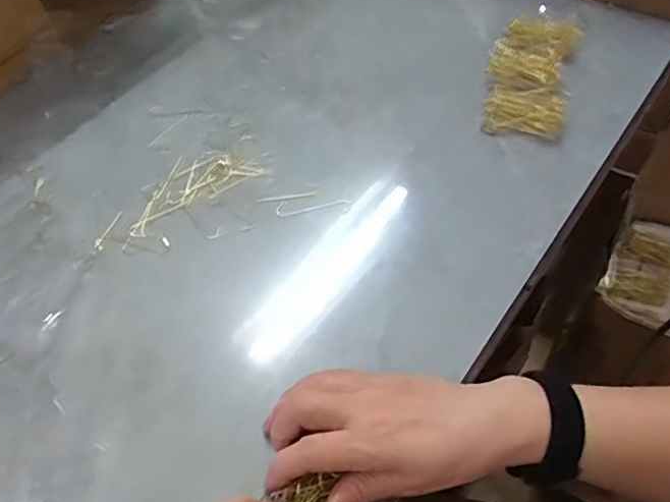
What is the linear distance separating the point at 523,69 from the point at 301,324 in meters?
0.364

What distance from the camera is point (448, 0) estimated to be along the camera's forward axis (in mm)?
729

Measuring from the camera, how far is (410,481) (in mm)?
338

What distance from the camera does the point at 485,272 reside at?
466 mm

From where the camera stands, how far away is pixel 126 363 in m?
0.431

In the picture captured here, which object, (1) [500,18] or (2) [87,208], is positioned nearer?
(2) [87,208]

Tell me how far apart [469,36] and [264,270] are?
395 millimetres

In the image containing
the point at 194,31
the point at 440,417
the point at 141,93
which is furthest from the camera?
the point at 194,31

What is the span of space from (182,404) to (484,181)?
1.048 feet

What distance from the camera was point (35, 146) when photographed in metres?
0.588

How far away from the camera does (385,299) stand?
444mm

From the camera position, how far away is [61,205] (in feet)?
1.750

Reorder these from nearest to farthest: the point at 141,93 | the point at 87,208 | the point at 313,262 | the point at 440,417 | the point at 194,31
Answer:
the point at 440,417, the point at 313,262, the point at 87,208, the point at 141,93, the point at 194,31

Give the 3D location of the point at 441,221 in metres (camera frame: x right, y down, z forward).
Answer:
(0.089, -0.024, 0.495)

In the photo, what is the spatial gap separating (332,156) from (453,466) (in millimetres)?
317

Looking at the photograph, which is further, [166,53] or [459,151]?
[166,53]

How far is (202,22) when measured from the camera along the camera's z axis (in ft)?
2.395

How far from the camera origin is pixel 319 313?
0.442m

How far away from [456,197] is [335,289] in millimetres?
144

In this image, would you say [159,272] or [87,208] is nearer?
[159,272]

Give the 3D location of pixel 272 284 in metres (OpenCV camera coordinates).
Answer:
(-0.050, 0.027, 0.469)

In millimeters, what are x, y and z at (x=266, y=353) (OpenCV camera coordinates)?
(-51, 77, 433)

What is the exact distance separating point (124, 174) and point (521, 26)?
44.0 centimetres
